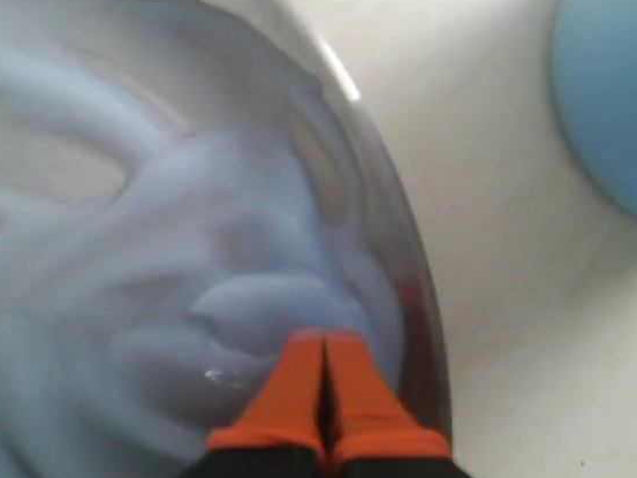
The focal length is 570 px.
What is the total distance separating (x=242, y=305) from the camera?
0.122 m

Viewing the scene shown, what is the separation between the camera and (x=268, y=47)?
0.411ft

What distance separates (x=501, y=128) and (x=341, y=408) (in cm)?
9.0

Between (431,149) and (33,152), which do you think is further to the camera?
(431,149)

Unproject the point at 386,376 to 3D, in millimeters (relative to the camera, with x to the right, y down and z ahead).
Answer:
(15, 31, 130)

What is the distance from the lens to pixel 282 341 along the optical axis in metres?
0.124

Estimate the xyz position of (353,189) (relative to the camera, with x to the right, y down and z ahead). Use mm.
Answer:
(8, -11, 131)

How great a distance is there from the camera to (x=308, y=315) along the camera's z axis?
0.125 m

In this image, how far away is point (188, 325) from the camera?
0.395ft

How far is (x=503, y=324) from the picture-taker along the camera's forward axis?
5.71 inches

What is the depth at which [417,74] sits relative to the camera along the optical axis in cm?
14.0

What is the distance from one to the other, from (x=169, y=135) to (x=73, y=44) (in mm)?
26

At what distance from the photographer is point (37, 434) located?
0.115 metres

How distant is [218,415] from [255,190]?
0.160 feet

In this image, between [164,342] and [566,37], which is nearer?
[164,342]

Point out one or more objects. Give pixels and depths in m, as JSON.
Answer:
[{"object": "soap", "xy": [130, 241], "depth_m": 0.119}]
